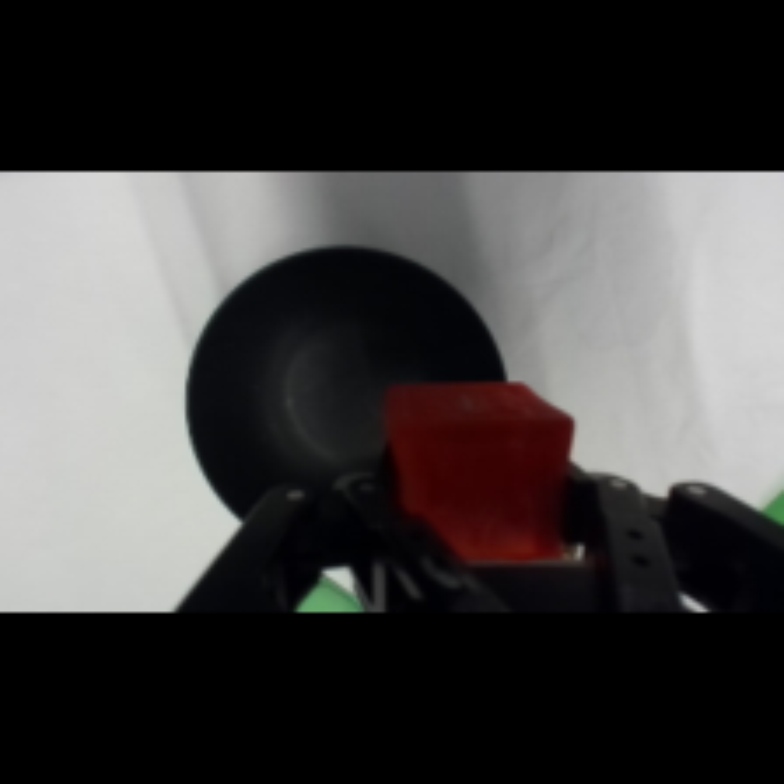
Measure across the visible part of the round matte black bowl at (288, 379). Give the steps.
Real span ≈ 16.5 cm
Edges: (198, 454), (441, 283)
Span in pixels = √((441 - 198)² + (454 - 283)²) = 297 px
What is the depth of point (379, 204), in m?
0.268
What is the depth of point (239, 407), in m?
0.267
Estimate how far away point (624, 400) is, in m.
0.284
